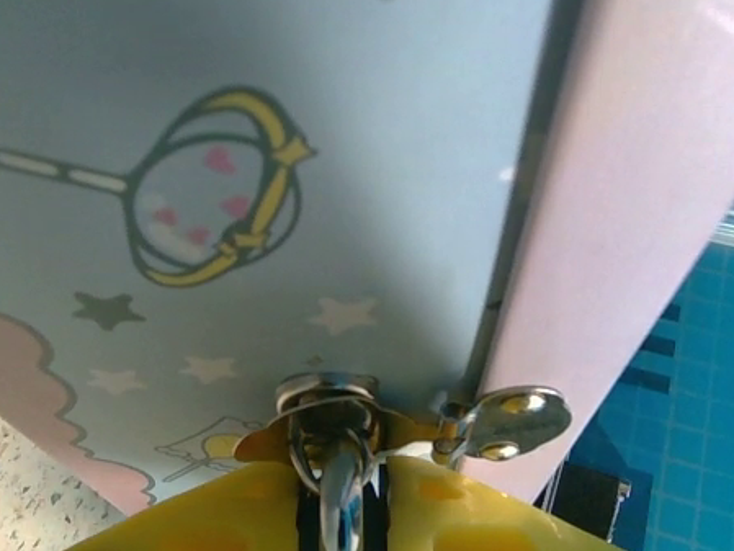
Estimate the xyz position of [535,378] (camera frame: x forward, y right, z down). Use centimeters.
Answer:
(7.7, 2.0, 1.2)

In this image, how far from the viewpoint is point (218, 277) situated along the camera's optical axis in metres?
0.062

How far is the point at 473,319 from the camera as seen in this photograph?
0.067 meters

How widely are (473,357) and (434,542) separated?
20 mm

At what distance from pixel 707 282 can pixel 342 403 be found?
31.07 inches

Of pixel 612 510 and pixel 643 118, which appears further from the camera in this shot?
pixel 612 510

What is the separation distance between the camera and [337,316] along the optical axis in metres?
0.066

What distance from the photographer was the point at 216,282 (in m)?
0.063

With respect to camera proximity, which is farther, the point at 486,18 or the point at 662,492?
the point at 662,492

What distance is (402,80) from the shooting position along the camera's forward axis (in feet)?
0.146

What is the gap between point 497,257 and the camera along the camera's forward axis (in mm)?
60

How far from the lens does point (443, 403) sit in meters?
0.080

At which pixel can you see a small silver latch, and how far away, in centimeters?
(327,394), 7.6 centimeters

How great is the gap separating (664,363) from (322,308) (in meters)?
0.747

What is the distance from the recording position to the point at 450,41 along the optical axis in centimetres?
4.2

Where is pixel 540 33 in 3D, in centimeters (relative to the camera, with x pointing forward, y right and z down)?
(4.2, 1.1, -1.6)

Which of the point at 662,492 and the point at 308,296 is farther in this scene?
the point at 662,492
